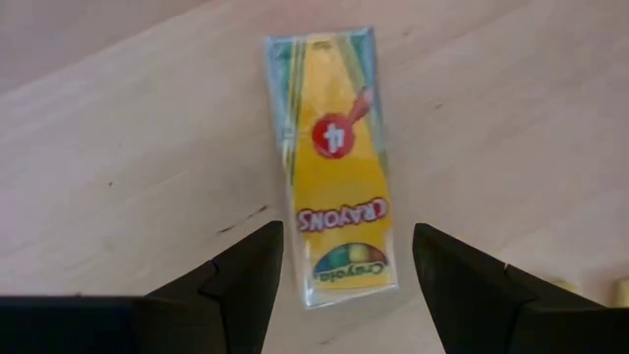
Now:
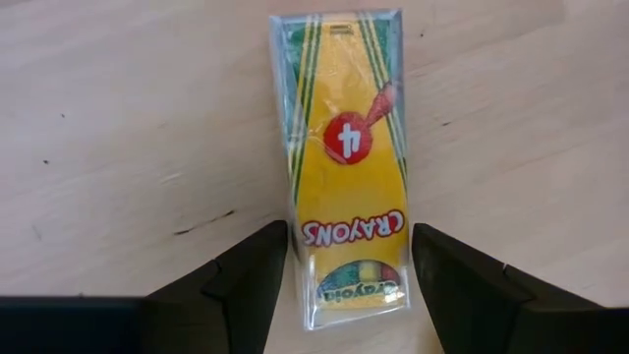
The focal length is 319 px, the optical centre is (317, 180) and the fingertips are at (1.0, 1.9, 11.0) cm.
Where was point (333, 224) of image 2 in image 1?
[324, 211]
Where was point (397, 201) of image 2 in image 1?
[379, 189]
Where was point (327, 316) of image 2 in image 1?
[324, 295]
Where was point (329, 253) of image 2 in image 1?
[322, 237]
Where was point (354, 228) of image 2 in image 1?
[343, 214]
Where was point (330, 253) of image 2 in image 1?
[323, 237]
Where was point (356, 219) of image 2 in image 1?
[344, 207]
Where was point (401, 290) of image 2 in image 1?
[389, 271]
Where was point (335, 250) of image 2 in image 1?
[327, 234]
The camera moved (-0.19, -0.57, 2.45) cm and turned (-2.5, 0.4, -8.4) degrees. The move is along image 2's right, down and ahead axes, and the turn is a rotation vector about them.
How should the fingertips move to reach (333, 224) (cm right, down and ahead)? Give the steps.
Match in image 1: (324, 211)
Lens distortion: small
With the camera's turn undone = (324, 211) rotated by (2.5, -0.4, 8.4) degrees = (318, 198)
Shift in y = 198 − 224 = -26 px
Pixels from centre = 198 − 180 = 18 px
Depth = (focal length × move down − pixels from centre × move ahead) ÷ shift = (319 × (-0.57) − 18 × 2.45) ÷ (-26) = (-181.83 − 44.1) ÷ (-26) = -225.93 ÷ (-26) = 8.7 cm
Right of the camera = (x − centre x) × depth ÷ focal length = (333 − 317) × 8.7 ÷ 319 = 0.4 cm
Down from the camera = (y − centre y) × depth ÷ focal length = (224 − 180) × 8.7 ÷ 319 = 1.2 cm
From the fingertips = (right, down, depth) − fingertips = (0.4, 1.2, 8.7) − (1.0, 1.9, 11.0) = (-0.6, -0.7, -2.3) cm
Between the fingers? maybe
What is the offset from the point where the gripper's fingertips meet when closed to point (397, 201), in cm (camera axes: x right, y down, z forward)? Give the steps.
Match in image 1: (379, 189)
Lens distortion: small
With the camera's turn undone = (379, 189) rotated by (2.5, -0.4, 8.4) degrees = (376, 184)
Shift in x = 376 − 397 = -21 px
Pixels from centre = 376 − 317 = 59 px
Depth = (focal length × move right − pixels from centre × move ahead) ÷ shift = (319 × (-0.19) − 59 × 2.45) ÷ (-21) = (-60.61 − 144.55) ÷ (-21) = -205.16 ÷ (-21) = 9.8 cm
Right of the camera = (x − centre x) × depth ÷ focal length = (397 − 317) × 9.8 ÷ 319 = 2.5 cm
Down from the camera = (y − centre y) × depth ÷ focal length = (201 − 180) × 9.8 ÷ 319 = 0.6 cm
From the fingertips = (right, down, depth) − fingertips = (2.5, 0.6, 9.8) − (1.0, 1.9, 11.0) = (1.5, -1.3, -1.2) cm
Between the fingers? maybe
